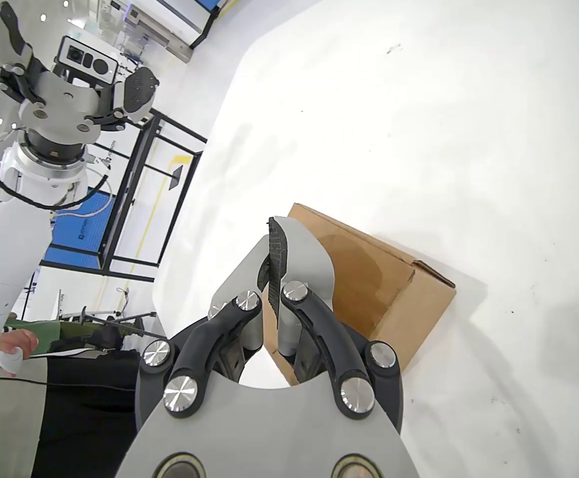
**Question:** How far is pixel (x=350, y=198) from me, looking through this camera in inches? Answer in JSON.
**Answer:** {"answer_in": 8.6}

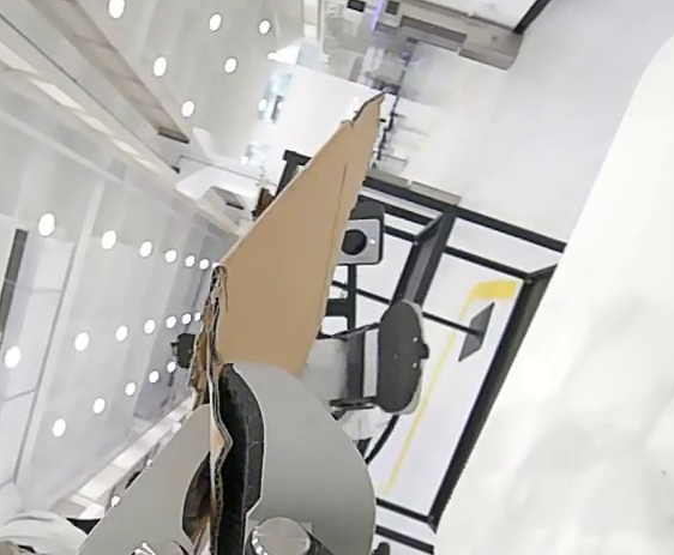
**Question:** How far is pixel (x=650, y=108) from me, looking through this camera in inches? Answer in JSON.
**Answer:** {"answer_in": 24.4}

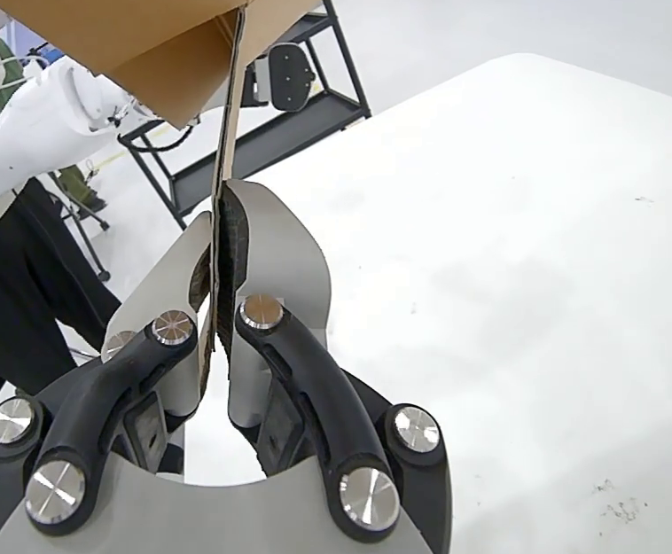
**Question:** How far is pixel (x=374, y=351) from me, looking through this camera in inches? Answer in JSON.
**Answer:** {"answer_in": 15.9}

